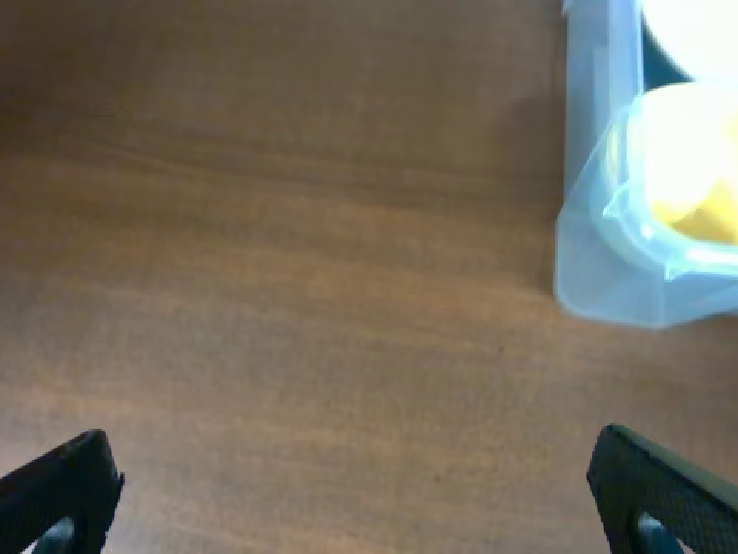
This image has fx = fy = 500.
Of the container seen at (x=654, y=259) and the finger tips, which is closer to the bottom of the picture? the finger tips
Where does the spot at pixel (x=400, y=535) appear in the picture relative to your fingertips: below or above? below
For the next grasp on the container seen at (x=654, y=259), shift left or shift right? right
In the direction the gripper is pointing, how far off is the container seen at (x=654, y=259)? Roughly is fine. approx. 6 inches
